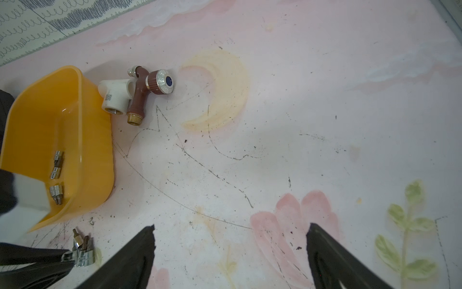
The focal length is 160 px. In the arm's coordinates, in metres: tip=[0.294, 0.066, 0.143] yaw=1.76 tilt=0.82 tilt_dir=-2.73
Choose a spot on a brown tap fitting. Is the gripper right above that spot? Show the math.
Brown tap fitting: at (156, 82)
Spot straight below the gripper: (251, 215)
Gap right in the picture ≈ -0.145 m
Gap up in the picture ≈ 0.187 m
Picture right, in the arm's axes = (cos(yaw), sin(yaw)) = (cos(1.76), sin(1.76)) = (-0.188, 0.982)
Picture up, in the arm's axes = (-sin(yaw), cos(yaw)) = (-0.982, -0.188)
Move = gap right × picture right + gap up × picture up = -0.145 × (-0.188, 0.982) + 0.187 × (-0.982, -0.188) = (-0.156, -0.178) m
New position = tip + move = (0.294, 0.066) + (-0.156, -0.178) = (0.138, -0.112) m
Distance to move = √((-0.156)² + (-0.178)²) = 0.237 m
Lined up (within 0.02 m)? 0.237 ≥ 0.02, so no
